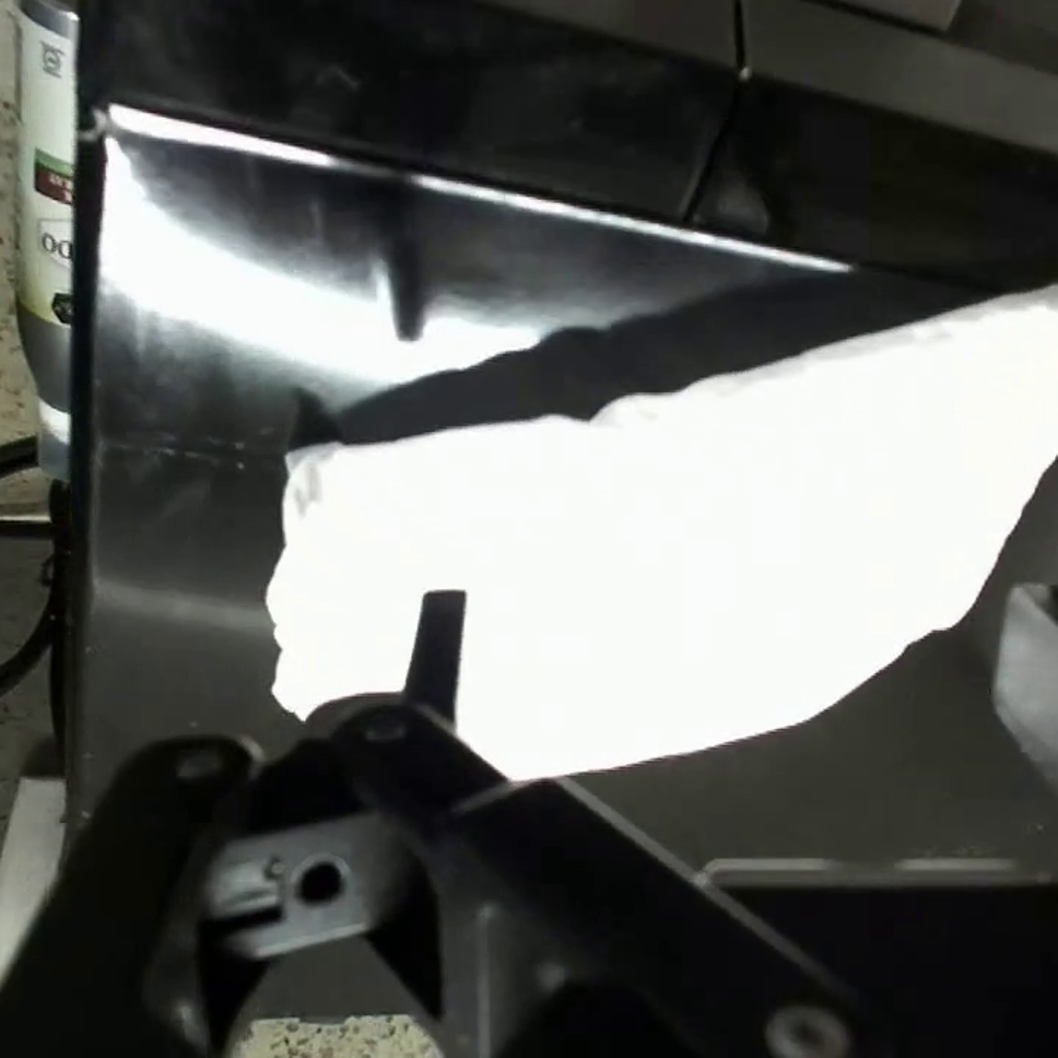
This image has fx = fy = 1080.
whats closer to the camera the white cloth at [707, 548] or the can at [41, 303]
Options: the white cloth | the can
the white cloth
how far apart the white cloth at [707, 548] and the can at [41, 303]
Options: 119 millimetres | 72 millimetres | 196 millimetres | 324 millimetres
324 millimetres
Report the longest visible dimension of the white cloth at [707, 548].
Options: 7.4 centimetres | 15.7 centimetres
15.7 centimetres
